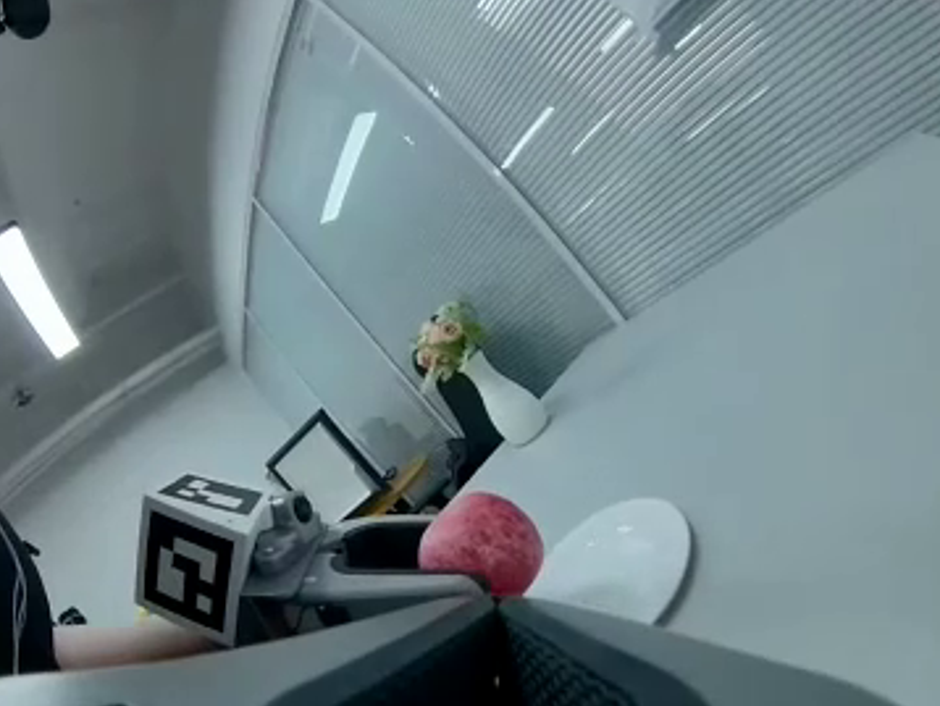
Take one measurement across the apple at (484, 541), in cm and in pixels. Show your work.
Physical size ≈ 6.6 cm
Edge pixels: (432, 523), (541, 562)
Apparent size = sqrt((541 - 432)^2 + (562 - 523)^2) = 116 px
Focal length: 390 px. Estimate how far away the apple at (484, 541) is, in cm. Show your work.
Distance from the camera = focal length * physical size / apparent size = 390 * 6.6 / 116 = 22.2 cm
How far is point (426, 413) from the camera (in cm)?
207.6
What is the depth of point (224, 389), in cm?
353.5
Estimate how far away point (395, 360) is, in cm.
196.2
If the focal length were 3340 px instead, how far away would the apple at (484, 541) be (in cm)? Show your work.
Distance from the camera = focal length * physical size / apparent size = 3340 * 6.6 / 116 = 190.0 cm
